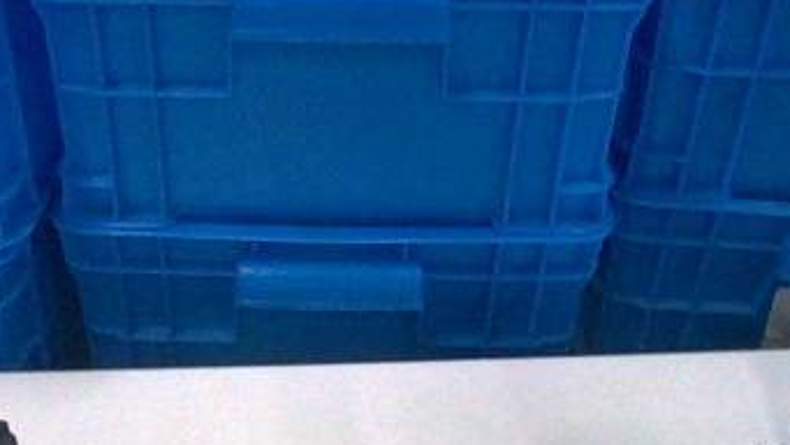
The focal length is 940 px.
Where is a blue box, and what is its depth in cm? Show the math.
Location: (369, 77)
Edge pixels: (44, 19), (635, 22)
Size in pixels = √((635 - 44)² + (22 - 19)²) = 591 px
Real size ≈ 29.2 cm
Distance = focal length · real size / size in pixels = 940 · 29.2 / 591 = 46.4 cm
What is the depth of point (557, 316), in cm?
55.3
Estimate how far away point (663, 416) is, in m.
0.469
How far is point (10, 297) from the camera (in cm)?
50.6
